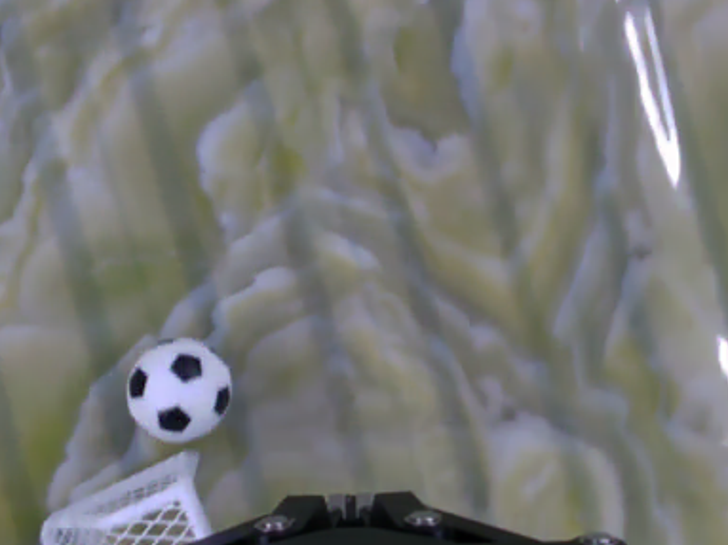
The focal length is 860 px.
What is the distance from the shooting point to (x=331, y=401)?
32.3 centimetres

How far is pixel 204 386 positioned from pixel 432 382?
8.9 centimetres

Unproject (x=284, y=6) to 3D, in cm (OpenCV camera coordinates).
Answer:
(-3.0, -10.1, 32.7)

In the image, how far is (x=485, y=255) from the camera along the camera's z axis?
333 millimetres

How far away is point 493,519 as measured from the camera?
328 millimetres

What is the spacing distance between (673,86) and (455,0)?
0.305 ft

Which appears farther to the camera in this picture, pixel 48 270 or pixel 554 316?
pixel 554 316

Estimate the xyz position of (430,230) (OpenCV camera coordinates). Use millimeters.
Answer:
(26, -16, 331)

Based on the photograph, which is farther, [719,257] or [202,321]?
[719,257]

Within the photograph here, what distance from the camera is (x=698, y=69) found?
34.5cm

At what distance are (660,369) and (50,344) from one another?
9.16 inches

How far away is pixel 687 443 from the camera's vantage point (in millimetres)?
339

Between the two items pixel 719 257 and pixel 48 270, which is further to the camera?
pixel 719 257

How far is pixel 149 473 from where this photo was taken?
1.002ft

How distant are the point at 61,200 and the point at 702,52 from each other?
0.254 meters

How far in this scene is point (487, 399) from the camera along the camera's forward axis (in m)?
0.330

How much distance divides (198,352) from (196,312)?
0.028 meters

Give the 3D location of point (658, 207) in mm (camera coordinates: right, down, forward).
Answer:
(116, -25, 341)

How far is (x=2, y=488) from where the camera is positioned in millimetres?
306

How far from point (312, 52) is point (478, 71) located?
0.064 metres

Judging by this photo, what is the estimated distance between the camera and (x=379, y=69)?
33.1cm
